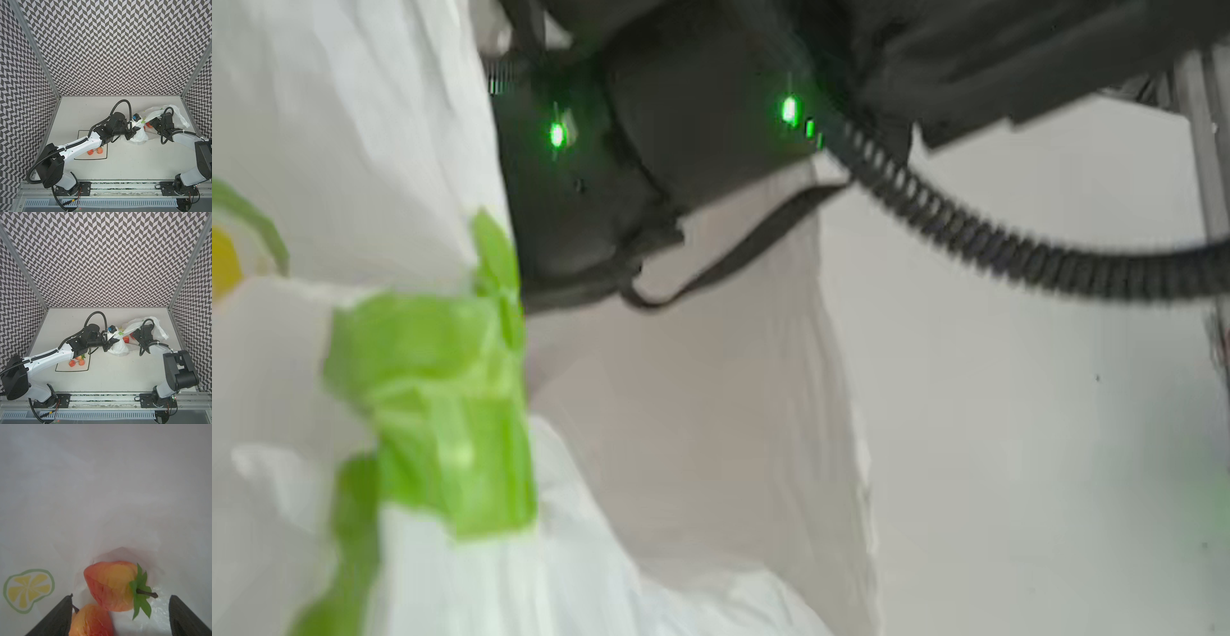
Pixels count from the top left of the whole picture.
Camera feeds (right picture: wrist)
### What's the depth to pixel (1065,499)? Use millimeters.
398

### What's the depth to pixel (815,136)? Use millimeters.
200

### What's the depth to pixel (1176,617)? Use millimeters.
380

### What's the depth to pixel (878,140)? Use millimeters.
190

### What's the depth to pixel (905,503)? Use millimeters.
383

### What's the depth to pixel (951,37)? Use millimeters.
174

